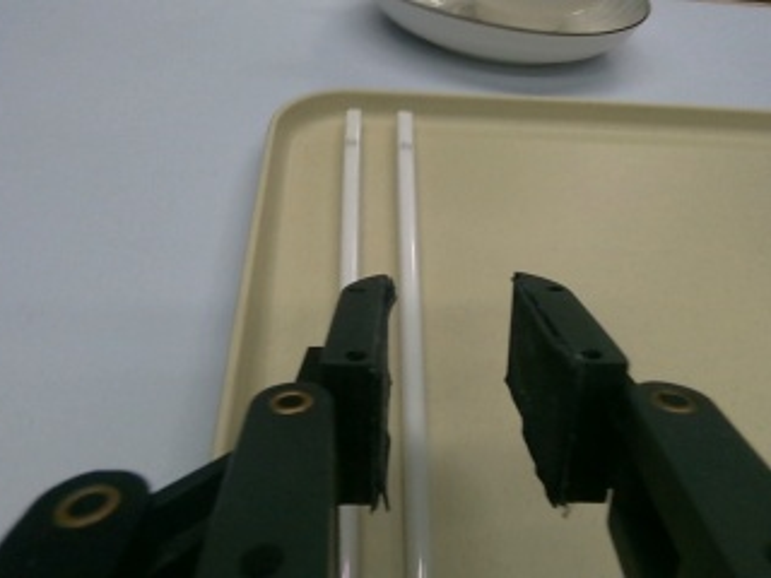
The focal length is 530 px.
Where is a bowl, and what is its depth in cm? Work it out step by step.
Pixel: (502, 30)
Edge pixels: (410, 32), (630, 32)
Apparent span = 630 − 410 = 220 px
Real span ≈ 11.9 cm
Distance from the camera = focal length × real span ÷ apparent span = 530 × 11.9 ÷ 220 = 28.7 cm
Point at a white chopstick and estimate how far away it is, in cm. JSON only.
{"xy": [413, 367], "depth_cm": 14.7}
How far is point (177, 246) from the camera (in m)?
0.176
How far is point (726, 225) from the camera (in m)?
0.211
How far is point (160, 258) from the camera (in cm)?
17.1
